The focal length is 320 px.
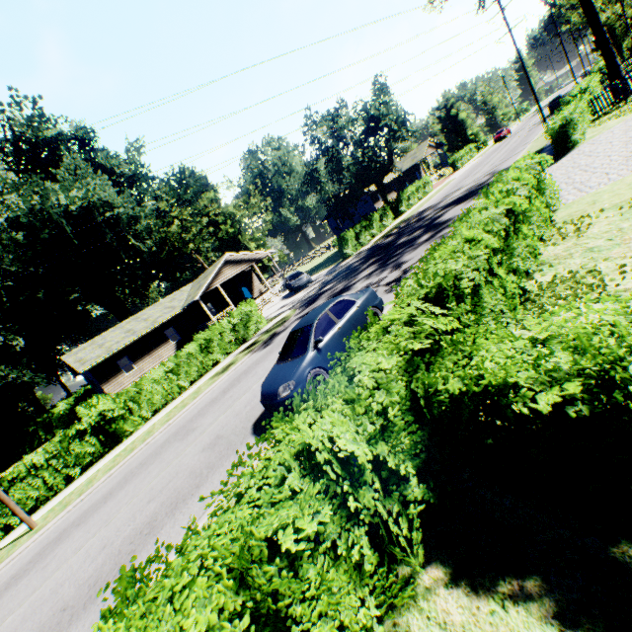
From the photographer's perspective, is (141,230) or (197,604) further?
(141,230)

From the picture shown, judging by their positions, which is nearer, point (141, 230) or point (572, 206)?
point (572, 206)

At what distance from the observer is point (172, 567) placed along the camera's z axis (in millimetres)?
2723

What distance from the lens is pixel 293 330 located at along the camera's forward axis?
9461 mm

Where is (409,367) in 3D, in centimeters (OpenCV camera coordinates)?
(115, 64, 388)

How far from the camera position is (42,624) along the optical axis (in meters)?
6.38

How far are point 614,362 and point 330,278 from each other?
22429mm

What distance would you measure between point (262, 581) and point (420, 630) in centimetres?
193

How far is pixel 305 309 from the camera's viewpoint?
1973cm

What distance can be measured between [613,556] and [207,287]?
31531 millimetres

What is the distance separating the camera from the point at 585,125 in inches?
718

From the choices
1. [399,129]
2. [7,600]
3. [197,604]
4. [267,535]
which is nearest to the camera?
[197,604]

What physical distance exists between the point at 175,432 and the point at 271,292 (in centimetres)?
2366

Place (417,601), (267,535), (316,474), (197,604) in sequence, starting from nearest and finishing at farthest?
(197,604) < (267,535) < (316,474) < (417,601)

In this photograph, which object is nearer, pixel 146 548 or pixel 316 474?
pixel 316 474

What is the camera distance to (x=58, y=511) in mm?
11875

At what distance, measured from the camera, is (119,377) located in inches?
1153

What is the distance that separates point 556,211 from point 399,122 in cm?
2950

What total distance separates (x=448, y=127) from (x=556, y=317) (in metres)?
70.6

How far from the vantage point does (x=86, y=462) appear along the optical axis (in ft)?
49.3

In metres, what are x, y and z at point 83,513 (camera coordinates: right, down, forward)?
(-7.78, 6.59, 10.58)

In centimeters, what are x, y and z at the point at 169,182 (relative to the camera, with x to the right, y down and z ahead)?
(-2303, -2101, 4962)

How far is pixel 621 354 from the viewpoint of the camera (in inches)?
94.9
